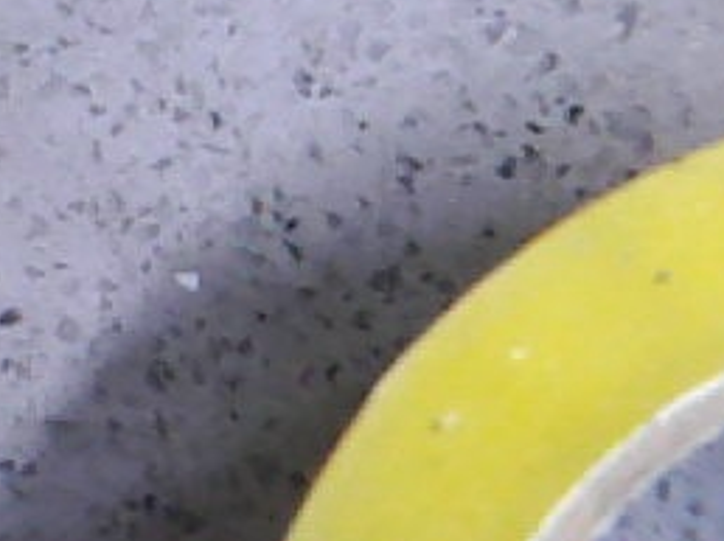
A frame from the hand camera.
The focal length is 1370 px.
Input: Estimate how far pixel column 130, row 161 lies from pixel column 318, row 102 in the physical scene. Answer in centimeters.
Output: 2.1 centimeters
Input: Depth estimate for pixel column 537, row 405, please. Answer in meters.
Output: 0.088 meters
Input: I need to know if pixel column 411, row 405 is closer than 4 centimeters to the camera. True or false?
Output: False
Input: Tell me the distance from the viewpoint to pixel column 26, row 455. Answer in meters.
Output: 0.147 meters
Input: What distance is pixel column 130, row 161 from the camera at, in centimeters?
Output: 15.0 centimeters
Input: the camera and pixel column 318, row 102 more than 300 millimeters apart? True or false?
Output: False
